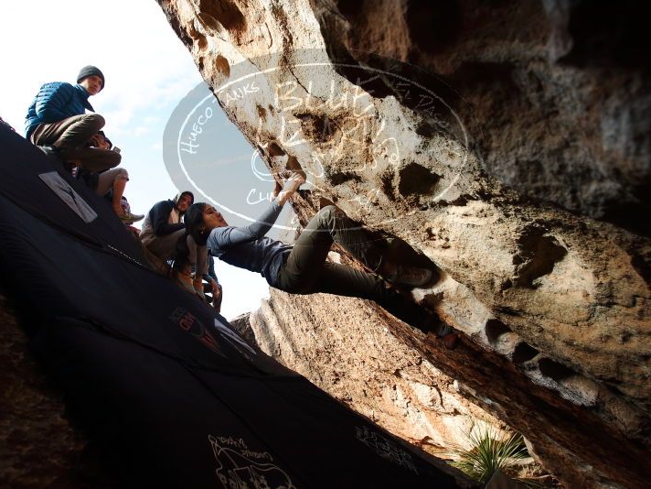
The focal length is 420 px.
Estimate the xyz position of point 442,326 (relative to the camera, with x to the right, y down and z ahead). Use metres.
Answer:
(0.91, 0.63, 3.25)

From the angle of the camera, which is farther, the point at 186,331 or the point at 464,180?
the point at 186,331

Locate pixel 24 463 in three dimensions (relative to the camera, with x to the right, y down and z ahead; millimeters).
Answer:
(-806, 586, 1121)

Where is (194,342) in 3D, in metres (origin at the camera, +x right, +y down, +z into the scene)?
(-0.74, 0.56, 2.38)

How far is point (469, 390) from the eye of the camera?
4366mm

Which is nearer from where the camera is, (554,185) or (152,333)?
(554,185)

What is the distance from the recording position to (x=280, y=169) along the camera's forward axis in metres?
3.47

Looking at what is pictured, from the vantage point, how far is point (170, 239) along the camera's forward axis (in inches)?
169

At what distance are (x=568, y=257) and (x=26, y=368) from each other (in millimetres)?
2190

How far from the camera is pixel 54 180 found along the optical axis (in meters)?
3.03

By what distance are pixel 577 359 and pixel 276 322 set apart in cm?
694

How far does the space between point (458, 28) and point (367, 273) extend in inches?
96.2

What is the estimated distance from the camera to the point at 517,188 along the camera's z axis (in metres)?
1.37

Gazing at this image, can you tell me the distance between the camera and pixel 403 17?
1152mm

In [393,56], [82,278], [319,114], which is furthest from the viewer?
[319,114]

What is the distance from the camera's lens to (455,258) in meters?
2.40

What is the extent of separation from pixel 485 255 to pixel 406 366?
14.5 ft

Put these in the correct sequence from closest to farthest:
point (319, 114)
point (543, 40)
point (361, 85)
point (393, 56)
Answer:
point (543, 40) < point (393, 56) < point (361, 85) < point (319, 114)

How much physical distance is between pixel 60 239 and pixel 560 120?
231 cm

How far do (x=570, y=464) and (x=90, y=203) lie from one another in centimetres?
489

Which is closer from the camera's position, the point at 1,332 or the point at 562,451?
the point at 1,332

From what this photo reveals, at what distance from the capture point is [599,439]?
3.08m

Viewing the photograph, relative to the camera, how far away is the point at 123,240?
3473mm
